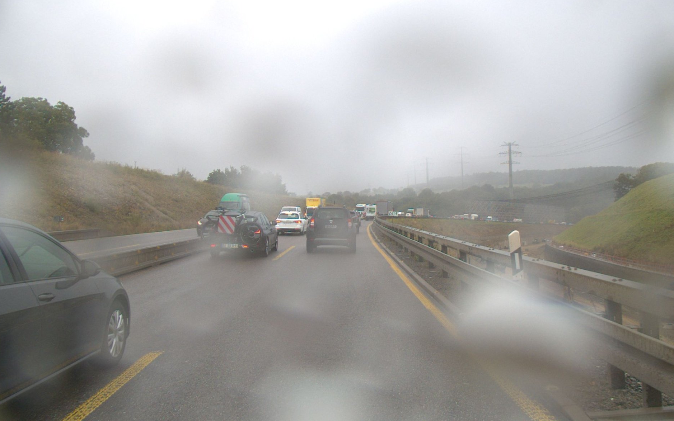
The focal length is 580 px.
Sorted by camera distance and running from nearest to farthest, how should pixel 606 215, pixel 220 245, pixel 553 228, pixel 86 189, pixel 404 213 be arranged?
pixel 606 215 → pixel 553 228 → pixel 220 245 → pixel 404 213 → pixel 86 189

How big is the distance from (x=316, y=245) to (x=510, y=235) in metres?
13.7

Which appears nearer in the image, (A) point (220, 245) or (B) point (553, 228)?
(B) point (553, 228)

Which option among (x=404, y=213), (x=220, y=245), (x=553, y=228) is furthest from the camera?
(x=404, y=213)

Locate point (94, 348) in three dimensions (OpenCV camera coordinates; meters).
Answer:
(-2.13, 1.15, 5.13)

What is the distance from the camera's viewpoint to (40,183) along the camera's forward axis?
45.2m

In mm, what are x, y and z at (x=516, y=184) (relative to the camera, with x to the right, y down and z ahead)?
(2078, -281, 6671)

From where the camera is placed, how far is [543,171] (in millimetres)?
6645

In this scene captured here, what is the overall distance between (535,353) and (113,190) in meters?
56.4

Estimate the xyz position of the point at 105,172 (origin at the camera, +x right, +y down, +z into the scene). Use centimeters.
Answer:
(-2516, -398, 6344)

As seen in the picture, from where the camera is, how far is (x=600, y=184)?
6459mm

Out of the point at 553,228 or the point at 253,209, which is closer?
the point at 553,228

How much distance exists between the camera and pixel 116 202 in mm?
53717

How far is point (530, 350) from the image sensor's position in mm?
6452

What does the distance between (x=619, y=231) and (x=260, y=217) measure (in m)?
12.1

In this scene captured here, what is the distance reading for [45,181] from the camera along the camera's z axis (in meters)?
46.3

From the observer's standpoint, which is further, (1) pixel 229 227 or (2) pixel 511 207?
(1) pixel 229 227

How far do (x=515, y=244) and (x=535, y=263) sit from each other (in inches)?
11.6

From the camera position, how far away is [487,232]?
22.2ft

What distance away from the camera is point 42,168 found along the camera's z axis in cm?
5001

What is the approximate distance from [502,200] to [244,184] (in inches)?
448

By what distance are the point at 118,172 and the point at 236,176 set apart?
5472 cm

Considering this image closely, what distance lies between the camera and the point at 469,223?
268 inches
